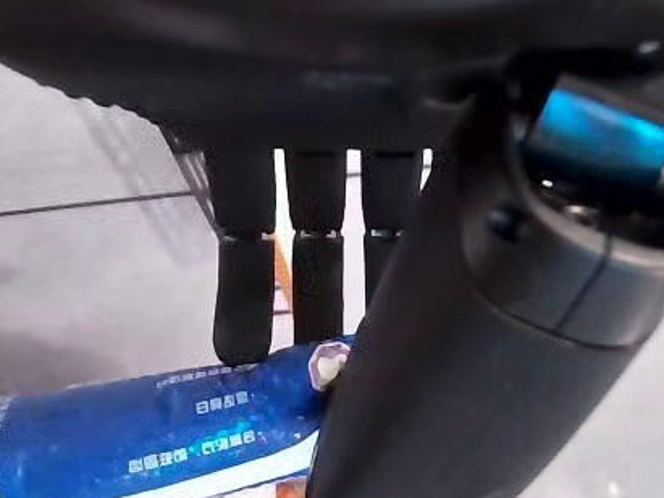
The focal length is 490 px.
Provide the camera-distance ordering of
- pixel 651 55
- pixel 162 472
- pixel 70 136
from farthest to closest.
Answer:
pixel 70 136
pixel 162 472
pixel 651 55

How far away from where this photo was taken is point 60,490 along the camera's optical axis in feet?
0.268

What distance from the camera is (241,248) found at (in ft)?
0.429

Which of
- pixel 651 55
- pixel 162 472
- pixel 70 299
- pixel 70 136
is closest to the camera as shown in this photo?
pixel 651 55

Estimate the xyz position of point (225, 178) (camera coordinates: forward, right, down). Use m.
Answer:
(0.123, -0.026, -0.017)

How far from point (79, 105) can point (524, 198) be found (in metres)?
0.514

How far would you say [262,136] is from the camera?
0.221 feet

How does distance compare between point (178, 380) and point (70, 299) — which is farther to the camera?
point (70, 299)

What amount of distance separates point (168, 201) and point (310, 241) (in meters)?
0.460

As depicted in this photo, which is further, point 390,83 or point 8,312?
point 8,312

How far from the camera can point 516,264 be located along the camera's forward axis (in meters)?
0.045

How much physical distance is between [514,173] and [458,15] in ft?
0.048

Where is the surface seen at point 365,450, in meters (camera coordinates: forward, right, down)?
(0.065, 0.005, 0.028)

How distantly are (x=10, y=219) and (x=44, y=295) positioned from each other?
0.145m

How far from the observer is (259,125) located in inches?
2.52

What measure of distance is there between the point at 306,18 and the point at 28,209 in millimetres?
616

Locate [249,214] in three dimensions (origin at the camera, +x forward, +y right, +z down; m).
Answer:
(0.128, -0.021, -0.009)

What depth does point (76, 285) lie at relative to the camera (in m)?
0.669

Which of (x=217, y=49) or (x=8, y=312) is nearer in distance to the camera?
(x=217, y=49)

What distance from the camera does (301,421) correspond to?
0.283 feet

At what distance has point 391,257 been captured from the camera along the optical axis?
62mm

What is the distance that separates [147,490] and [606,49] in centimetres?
9.1

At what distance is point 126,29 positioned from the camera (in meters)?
0.050
